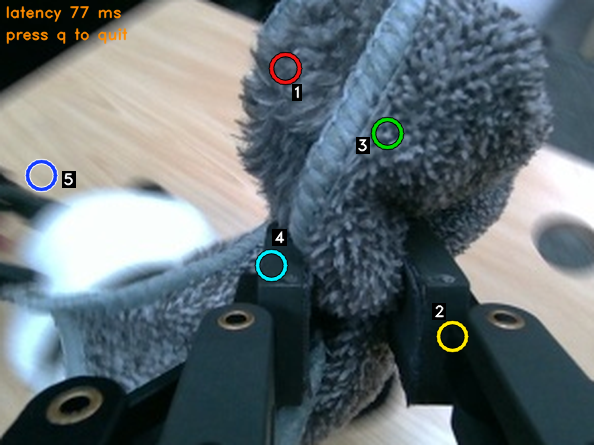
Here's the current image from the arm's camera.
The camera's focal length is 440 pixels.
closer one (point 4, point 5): Point 4
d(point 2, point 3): 0.036 meters
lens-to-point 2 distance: 0.074 meters
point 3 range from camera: 0.073 meters
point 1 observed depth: 0.082 meters
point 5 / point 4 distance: 0.417 meters
